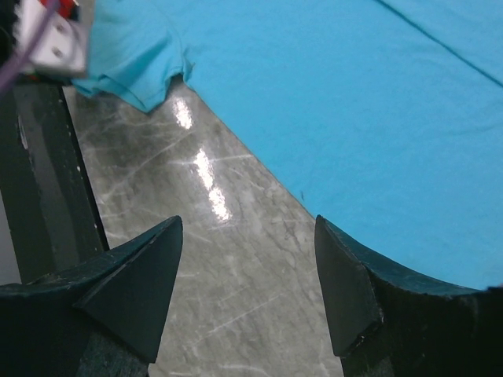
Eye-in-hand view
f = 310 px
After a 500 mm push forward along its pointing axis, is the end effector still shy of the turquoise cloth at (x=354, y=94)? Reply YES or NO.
NO.

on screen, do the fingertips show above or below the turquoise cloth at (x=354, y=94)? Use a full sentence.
In the photo, the fingertips are below the turquoise cloth at (x=354, y=94).

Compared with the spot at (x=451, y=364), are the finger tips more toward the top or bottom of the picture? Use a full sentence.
The finger tips are closer to the top edge than the spot at (x=451, y=364).

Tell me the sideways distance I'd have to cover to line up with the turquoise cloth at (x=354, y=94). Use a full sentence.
For the fingers to line up with the turquoise cloth at (x=354, y=94), the hand should shift 106 mm right.

